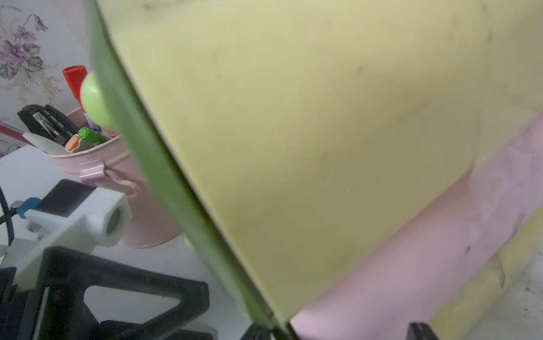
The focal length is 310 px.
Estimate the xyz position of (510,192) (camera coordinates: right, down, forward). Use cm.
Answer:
(10.2, 0.9, 11.7)

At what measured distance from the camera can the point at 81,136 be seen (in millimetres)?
278

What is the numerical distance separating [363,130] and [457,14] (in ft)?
0.109

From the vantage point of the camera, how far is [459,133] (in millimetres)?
73

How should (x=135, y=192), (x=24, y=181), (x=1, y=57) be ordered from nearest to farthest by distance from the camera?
(x=135, y=192) < (x=24, y=181) < (x=1, y=57)

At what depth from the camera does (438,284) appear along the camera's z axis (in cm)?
10.9

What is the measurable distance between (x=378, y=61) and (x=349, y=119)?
12 mm

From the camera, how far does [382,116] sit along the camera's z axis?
6.1 cm

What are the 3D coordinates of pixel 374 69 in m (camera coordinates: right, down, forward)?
(0.020, -0.018, 0.058)

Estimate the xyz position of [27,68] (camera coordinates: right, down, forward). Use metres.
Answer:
(-0.391, -0.158, 0.603)

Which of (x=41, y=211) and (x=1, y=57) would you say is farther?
(x=1, y=57)

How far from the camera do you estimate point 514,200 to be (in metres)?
0.122

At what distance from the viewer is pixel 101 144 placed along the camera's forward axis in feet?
0.903

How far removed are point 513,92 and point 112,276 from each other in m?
0.192

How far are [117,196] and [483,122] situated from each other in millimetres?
240

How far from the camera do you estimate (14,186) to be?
1.642ft

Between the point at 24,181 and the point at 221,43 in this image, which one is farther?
the point at 24,181

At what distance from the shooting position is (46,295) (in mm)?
172

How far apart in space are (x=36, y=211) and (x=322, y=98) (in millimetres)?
246

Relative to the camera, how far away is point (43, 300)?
0.560 ft

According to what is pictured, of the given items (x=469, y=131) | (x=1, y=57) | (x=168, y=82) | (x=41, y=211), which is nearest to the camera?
(x=168, y=82)

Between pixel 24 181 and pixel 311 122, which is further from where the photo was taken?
pixel 24 181
